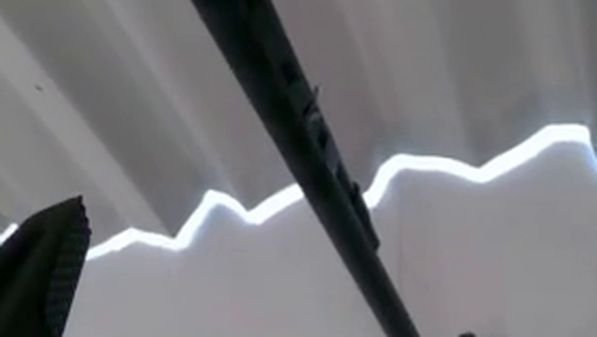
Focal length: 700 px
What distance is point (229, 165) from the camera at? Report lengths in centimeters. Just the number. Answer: 117.9
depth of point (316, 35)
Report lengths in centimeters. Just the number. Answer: 99.8
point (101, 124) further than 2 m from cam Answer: no
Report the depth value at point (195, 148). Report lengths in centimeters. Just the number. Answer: 117.9
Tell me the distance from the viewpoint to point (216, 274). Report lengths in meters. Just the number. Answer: 1.175
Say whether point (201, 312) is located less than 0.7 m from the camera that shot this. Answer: no
